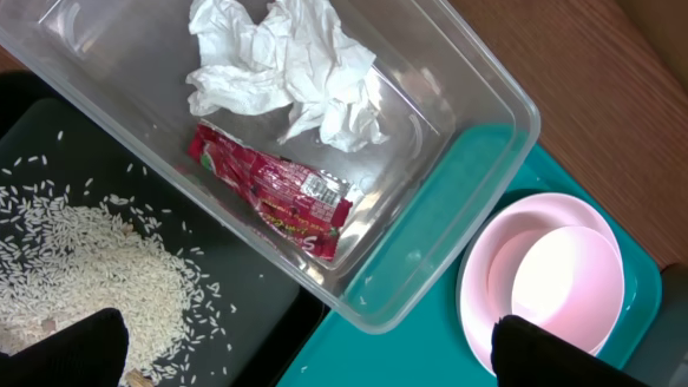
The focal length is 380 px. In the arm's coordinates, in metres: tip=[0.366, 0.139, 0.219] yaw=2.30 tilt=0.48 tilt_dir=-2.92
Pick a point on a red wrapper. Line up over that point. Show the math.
Red wrapper: at (295, 197)
Going straight down, the gripper lands at: (255, 243)
Offset right in the image: about 0.040 m
Offset up in the image: about 0.022 m
Image right, in the arm's axes = (cos(yaw), sin(yaw)) = (cos(2.30), sin(2.30)) = (-0.666, 0.746)
Image up, in the arm's axes = (-sin(yaw), cos(yaw)) = (-0.746, -0.666)
Move = offset right * image right + offset up * image up = 0.040 * (-0.666, 0.746) + 0.022 * (-0.746, -0.666) = (-0.043, 0.015) m
Target = tip + move = (0.366, 0.139) + (-0.043, 0.015) = (0.323, 0.154) m
Distance to move = sqrt((-0.043)^2 + 0.015^2) = 0.046 m
Already lined up (within 0.02 m)? 0.046 >= 0.02, so no
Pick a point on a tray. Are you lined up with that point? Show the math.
Tray: at (413, 365)
Going straight down, the gripper lands at: (255, 243)
Offset right in the image: about 0.157 m
Offset up in the image: about -0.135 m
Image right, in the arm's axes = (cos(yaw), sin(yaw)) = (cos(2.30), sin(2.30)) = (-0.666, 0.746)
Image up, in the arm's axes = (-sin(yaw), cos(yaw)) = (-0.746, -0.666)
Move = offset right * image right + offset up * image up = 0.157 * (-0.666, 0.746) + (-0.135) * (-0.746, -0.666) = (-0.004, 0.207) m
Target = tip + move = (0.366, 0.139) + (-0.004, 0.207) = (0.362, 0.346) m
Distance to move = sqrt((-0.004)^2 + 0.207^2) = 0.207 m
Lined up (within 0.02 m)? 0.207 >= 0.02, so no
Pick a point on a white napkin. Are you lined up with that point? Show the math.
White napkin: at (284, 61)
Going straight down, the gripper lands at: (255, 243)
Offset right in the image: about 0.024 m
Offset up in the image: about 0.117 m
Image right, in the arm's axes = (cos(yaw), sin(yaw)) = (cos(2.30), sin(2.30)) = (-0.666, 0.746)
Image up, in the arm's axes = (-sin(yaw), cos(yaw)) = (-0.746, -0.666)
Move = offset right * image right + offset up * image up = 0.024 * (-0.666, 0.746) + 0.117 * (-0.746, -0.666) = (-0.103, -0.060) m
Target = tip + move = (0.366, 0.139) + (-0.103, -0.060) = (0.263, 0.079) m
Distance to move = sqrt((-0.103)^2 + (-0.060)^2) = 0.119 m
Lined up (within 0.02 m)? 0.119 >= 0.02, so no
